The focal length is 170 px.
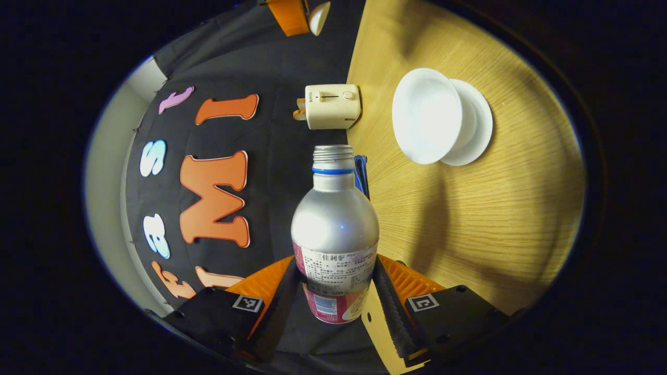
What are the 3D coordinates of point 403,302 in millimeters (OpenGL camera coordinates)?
(40, -73, -69)

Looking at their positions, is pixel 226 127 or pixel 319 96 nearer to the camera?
pixel 319 96

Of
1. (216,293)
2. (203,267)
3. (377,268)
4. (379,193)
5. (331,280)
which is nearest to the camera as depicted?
(216,293)

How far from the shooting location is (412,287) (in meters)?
0.082

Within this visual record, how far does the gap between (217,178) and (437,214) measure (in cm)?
62.8

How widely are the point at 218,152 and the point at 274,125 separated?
0.243 metres

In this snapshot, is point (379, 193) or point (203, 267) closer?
point (379, 193)

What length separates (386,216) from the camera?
0.308 meters

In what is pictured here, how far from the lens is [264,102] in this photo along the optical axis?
47.6cm

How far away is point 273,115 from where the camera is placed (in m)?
0.497

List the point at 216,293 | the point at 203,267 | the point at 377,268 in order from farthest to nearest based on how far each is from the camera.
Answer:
the point at 203,267 → the point at 377,268 → the point at 216,293

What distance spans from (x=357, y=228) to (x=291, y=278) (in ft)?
0.220

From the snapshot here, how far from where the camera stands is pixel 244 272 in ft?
1.506

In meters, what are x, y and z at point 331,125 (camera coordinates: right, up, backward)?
(-0.007, 0.240, -0.503)

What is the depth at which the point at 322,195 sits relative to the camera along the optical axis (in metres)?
0.099

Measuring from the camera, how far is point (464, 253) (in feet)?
0.356

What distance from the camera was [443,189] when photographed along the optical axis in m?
0.154

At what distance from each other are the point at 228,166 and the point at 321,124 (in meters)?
0.363

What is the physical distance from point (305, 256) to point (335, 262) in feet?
0.066

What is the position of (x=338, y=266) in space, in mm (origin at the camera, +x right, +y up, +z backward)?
(3, -53, -92)

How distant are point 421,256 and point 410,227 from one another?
0.169 ft

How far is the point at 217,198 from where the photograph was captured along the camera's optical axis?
1.568 ft

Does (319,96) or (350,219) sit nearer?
(350,219)
